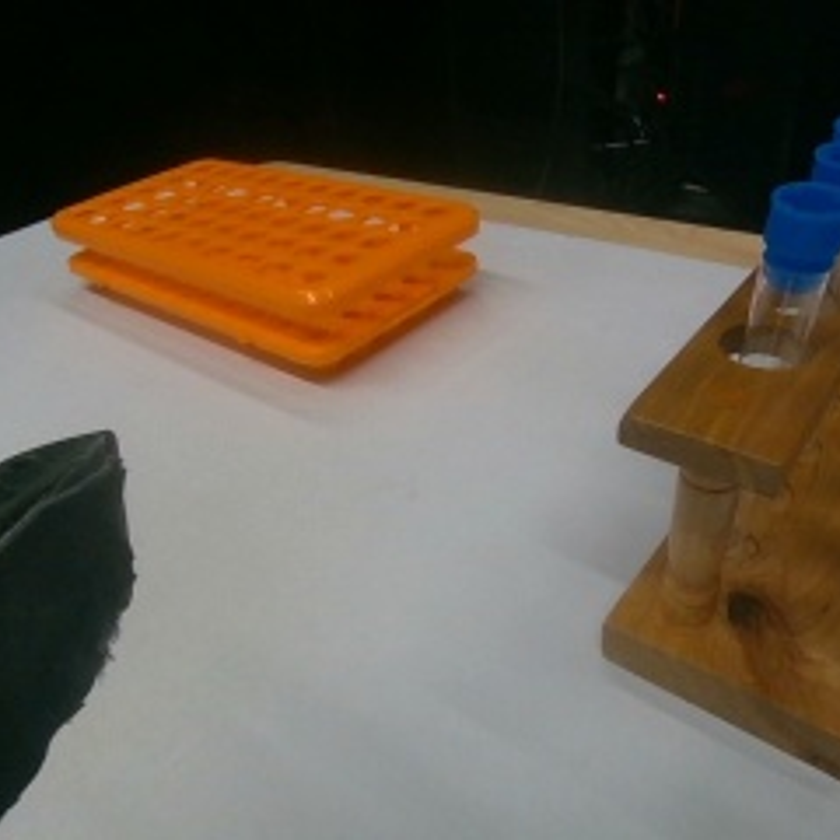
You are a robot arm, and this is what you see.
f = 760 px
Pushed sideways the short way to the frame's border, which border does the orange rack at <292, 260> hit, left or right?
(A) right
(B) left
B
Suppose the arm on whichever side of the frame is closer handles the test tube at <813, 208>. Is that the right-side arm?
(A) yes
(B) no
A
